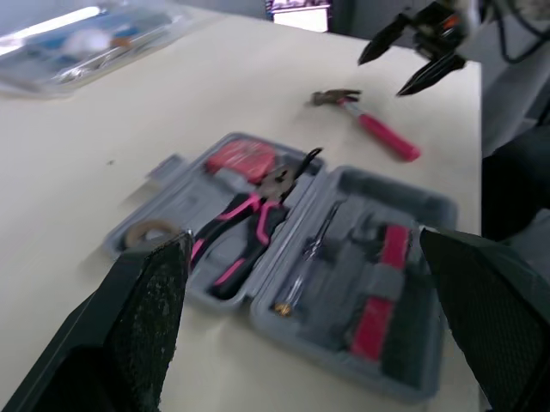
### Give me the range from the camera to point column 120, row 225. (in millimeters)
271 mm

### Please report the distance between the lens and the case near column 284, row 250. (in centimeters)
26.4 cm

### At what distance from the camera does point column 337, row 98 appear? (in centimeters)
47.6 cm

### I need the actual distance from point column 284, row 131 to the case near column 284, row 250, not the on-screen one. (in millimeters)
203 mm

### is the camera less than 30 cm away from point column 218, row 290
yes

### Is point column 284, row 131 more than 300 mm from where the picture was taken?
yes

